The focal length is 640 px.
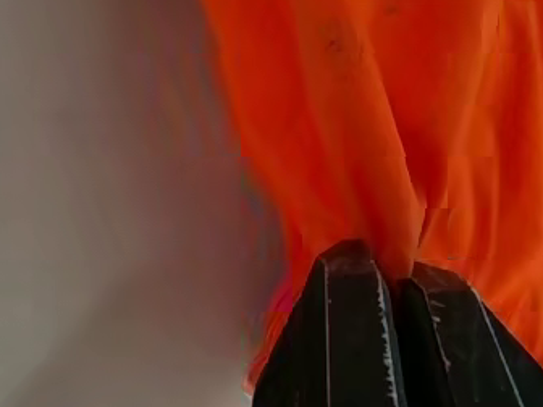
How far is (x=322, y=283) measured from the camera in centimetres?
7.5

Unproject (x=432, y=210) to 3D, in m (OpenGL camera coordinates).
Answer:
(0.025, -0.001, -0.097)

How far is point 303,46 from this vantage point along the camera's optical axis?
3.43 inches

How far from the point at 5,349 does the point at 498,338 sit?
66mm

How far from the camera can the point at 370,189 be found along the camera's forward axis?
0.085 metres

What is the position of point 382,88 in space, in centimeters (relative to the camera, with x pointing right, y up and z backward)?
(1.5, 1.6, -8.6)

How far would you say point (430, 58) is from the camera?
0.318 ft

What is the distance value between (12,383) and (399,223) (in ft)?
0.191

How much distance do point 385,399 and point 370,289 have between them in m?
0.016

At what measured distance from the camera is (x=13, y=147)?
0.094m

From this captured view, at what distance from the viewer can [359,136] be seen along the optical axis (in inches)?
3.32

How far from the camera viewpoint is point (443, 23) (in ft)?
0.321

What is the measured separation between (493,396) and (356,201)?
3.4cm

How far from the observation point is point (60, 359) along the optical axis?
0.097 meters

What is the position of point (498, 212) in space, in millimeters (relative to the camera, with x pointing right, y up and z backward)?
(51, -2, -140)

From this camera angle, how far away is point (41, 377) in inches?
3.72
